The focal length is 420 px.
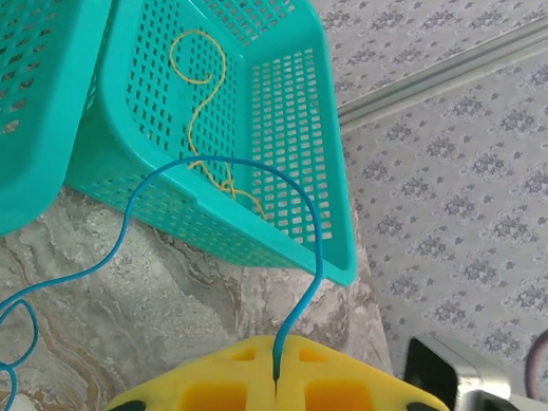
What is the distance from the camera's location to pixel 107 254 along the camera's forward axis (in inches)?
10.81

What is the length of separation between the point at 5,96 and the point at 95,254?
130 mm

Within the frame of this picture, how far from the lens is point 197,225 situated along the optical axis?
28.1 cm

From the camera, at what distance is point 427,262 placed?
2.441ft

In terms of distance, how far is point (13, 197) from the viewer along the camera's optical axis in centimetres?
12.6

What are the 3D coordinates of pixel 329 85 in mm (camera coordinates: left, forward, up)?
(-62, 461, 134)

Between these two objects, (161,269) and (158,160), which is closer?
(158,160)

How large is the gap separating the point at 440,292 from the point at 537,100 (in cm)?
36.2

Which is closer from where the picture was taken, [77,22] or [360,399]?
[360,399]

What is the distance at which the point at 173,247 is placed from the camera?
12.96 inches

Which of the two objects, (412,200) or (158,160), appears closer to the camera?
(158,160)

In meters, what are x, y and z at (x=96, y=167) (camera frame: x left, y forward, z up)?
(0.097, 0.226, 0.021)

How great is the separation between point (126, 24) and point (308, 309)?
377mm

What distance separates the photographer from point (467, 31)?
68.6 centimetres

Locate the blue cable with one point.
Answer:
(319, 250)

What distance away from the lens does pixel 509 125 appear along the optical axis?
712 millimetres

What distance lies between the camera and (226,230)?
280mm

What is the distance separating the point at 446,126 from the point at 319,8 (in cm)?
34.1
